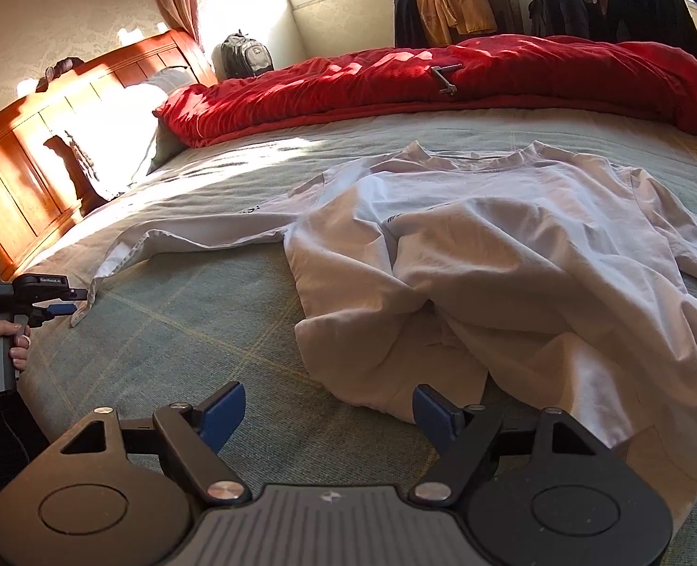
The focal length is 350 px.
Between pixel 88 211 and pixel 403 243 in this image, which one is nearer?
pixel 403 243

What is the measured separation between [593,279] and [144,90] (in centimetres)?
148.3

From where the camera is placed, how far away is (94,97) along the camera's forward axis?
3.104ft

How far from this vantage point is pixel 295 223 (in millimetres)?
391

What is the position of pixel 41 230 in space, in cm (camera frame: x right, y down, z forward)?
(-101.9, -20.3, 83.1)

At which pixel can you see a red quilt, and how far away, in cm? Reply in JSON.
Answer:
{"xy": [437, 83], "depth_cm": 66.7}

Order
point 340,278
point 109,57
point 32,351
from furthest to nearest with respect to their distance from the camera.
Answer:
point 109,57, point 32,351, point 340,278

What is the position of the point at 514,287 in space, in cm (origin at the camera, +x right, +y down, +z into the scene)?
(9.0, 0.1, 17.6)

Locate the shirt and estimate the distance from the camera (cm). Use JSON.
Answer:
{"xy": [483, 249], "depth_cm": 19.4}

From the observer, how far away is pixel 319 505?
51 mm

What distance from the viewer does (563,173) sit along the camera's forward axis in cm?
36.1

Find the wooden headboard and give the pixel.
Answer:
[37,173]

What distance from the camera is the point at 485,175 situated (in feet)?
1.303

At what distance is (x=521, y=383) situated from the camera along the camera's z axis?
17.3cm

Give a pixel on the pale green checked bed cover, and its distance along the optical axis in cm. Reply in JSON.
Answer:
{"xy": [192, 342], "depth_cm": 29.1}

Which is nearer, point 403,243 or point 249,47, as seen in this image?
point 403,243

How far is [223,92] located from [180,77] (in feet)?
0.845

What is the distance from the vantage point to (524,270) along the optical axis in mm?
172

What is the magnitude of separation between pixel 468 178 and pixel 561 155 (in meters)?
0.149

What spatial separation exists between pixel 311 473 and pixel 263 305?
0.166 metres

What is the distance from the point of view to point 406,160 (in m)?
0.469
